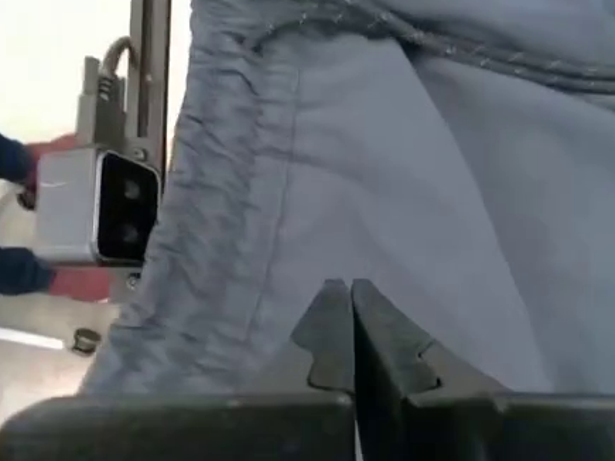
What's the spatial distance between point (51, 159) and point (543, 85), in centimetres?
19.9 cm
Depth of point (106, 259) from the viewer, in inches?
6.5 in
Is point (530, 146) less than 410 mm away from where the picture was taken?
Yes
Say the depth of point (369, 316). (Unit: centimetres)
8.4 cm
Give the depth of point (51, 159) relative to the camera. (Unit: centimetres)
16.4 cm
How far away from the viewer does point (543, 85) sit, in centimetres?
19.5 cm
